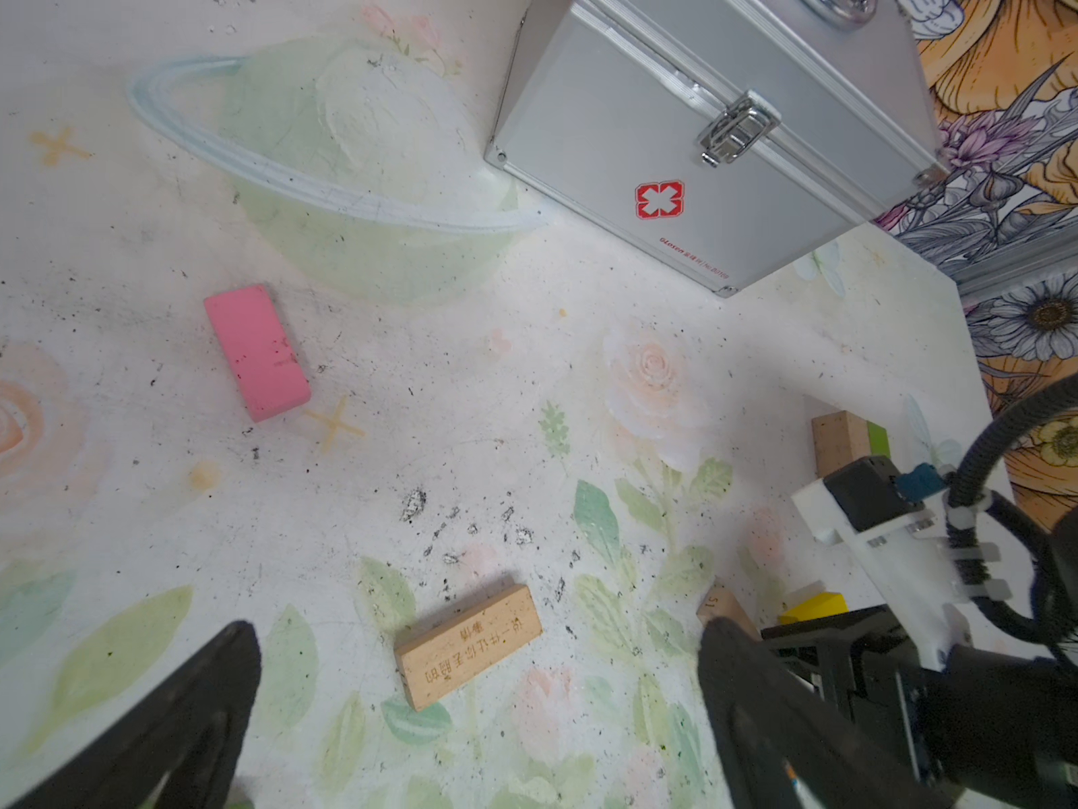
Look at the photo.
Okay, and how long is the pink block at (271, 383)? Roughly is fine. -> 62 millimetres.
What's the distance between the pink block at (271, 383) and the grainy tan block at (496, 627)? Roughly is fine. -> 162 millimetres.
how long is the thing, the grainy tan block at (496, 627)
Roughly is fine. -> 74 millimetres.
